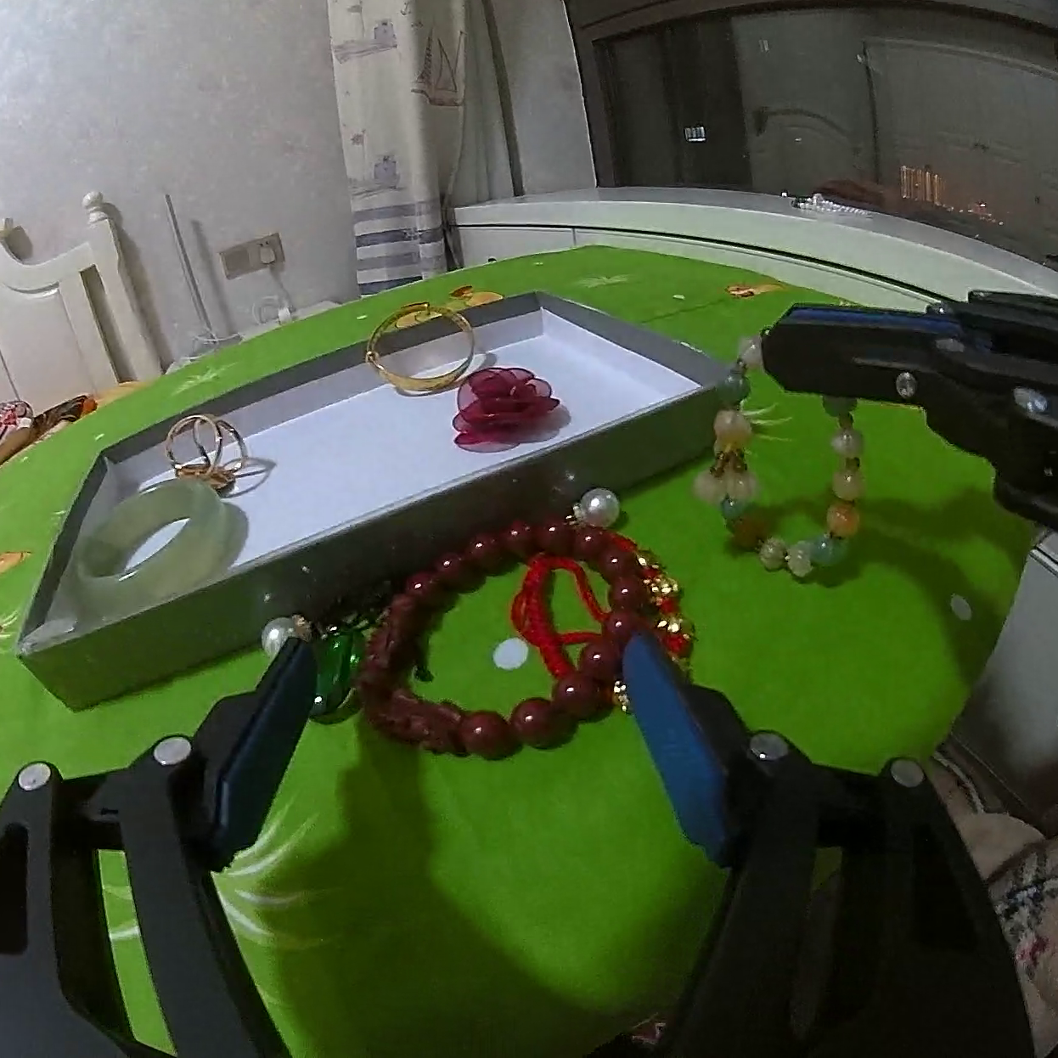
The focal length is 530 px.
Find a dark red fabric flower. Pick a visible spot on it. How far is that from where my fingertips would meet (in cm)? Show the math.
Where the fingertips would meet: pixel (468, 649), depth: about 13.1 cm
Dark red fabric flower: pixel (503, 404), depth: about 21.6 cm
Ahead = object depth - fingertip depth = 21.6 - 13.1 = 8.5 cm
Right of the fingertips: about 1.4 cm
Down from the fingertips: about -8.0 cm
Total distance = sqrt(ahead^2 + right^2 + down^2) = sqrt(8.5^2 + 1.4^2 + (-8.0)^2) = 11.8 cm
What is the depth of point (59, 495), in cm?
29.6
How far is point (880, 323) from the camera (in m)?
0.084
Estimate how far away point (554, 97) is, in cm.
90.2
